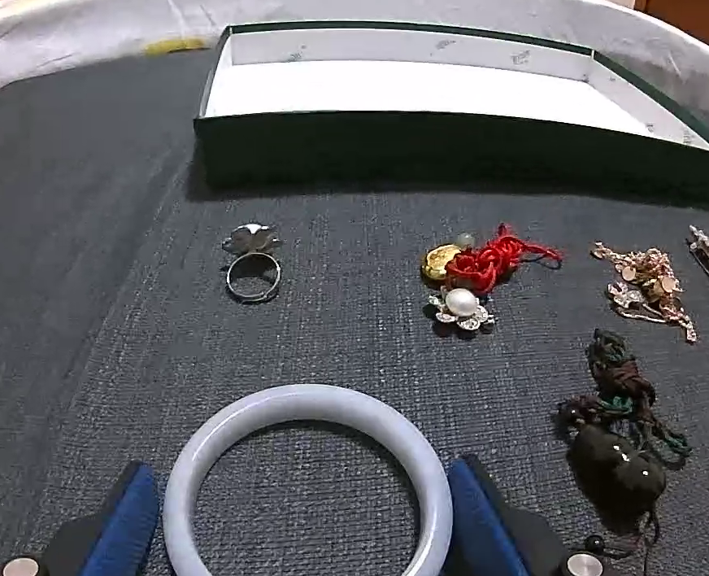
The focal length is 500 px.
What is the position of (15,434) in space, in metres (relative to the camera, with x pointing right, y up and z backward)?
(-0.101, -0.042, -0.119)

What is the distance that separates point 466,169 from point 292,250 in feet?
0.321

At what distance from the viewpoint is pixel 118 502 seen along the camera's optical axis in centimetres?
8.9

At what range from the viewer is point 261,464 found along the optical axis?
121 mm

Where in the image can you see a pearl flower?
(463, 304)

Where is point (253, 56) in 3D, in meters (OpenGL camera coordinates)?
(-0.077, 0.189, -0.367)

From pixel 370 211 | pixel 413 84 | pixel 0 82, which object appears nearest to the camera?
pixel 370 211

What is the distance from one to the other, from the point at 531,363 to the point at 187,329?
0.112 m

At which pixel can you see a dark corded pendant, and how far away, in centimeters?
(618, 460), 11.5 centimeters

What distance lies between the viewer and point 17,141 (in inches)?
11.29

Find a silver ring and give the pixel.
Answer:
(252, 273)

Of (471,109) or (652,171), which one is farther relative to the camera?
(471,109)

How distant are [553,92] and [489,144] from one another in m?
0.203

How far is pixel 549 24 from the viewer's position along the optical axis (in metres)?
0.530

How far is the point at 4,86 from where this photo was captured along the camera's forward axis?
460mm

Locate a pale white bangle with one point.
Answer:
[307, 516]

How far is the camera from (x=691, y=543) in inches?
4.19

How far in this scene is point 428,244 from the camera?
0.197m

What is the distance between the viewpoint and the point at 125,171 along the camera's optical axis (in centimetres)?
23.8

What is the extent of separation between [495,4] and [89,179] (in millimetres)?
513

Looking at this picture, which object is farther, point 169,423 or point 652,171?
point 652,171
